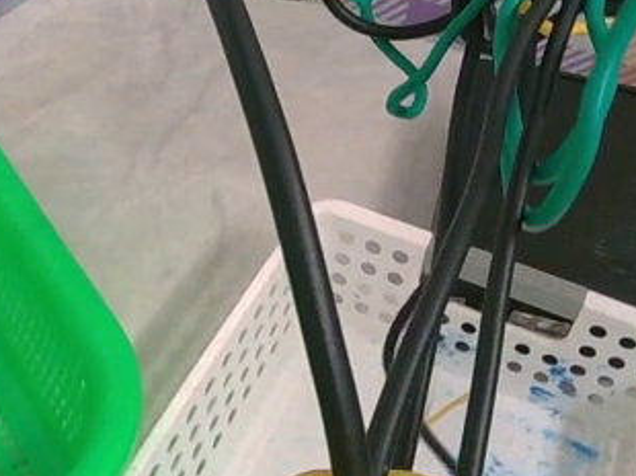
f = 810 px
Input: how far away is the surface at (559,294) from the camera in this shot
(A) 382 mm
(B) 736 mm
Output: (A)
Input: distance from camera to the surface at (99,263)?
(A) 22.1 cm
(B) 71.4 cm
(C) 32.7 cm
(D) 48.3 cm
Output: (D)
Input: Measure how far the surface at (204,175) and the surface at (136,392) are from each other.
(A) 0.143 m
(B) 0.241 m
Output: (B)
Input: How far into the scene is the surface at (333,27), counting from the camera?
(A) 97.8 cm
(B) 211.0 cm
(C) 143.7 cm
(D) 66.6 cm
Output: (D)
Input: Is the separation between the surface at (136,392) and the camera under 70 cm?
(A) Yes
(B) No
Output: (A)
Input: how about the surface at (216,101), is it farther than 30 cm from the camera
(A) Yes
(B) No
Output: (A)
